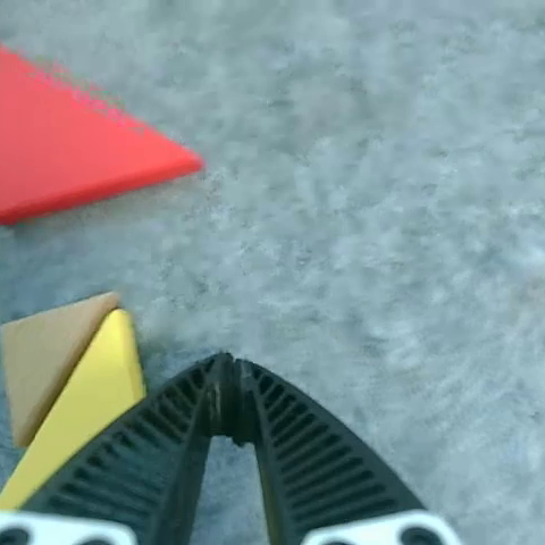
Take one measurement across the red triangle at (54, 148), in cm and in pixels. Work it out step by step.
Actual size ≈ 4.5 cm
Opposite edges: (11, 223), (86, 93)
Size in pixels = √((86 - 11)² + (223 - 93)²) = 150 px
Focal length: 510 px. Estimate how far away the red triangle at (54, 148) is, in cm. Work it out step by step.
Depth = focal length · actual size / size in pixels = 510 · 4.5 / 150 = 15.3 cm
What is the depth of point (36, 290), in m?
0.15
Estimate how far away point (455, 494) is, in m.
0.13
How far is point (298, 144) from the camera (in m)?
0.15
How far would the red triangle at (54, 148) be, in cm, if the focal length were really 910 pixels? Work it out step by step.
Depth = focal length · actual size / size in pixels = 910 · 4.5 / 150 = 27.3 cm
